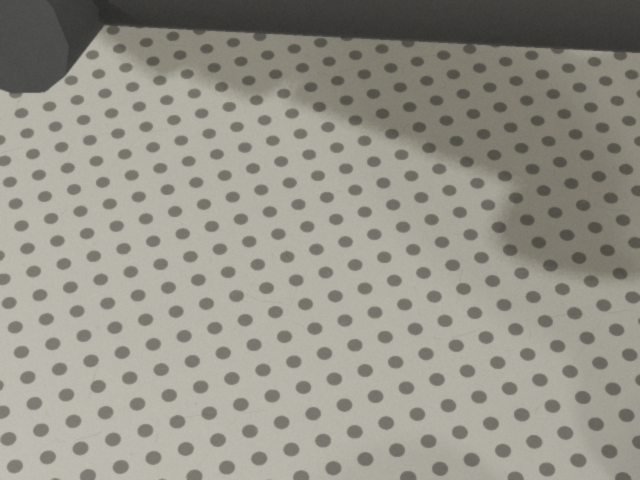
<question>delta depth the spot at column 517, row 459 vs the spot at column 391, row 35?</question>
<answer>~24.0 cm</answer>
<question>How far does the camera sit from the spot at column 136, row 291?</question>
<answer>~89.4 cm</answer>
<question>The spot at column 517, row 459 and the spot at column 136, row 291: distance?</question>
<answer>~22.2 cm</answer>
<question>Determine whether the spot at column 289, row 1 is positioned farther from the camera than the spot at column 136, row 357.</question>
<answer>No</answer>
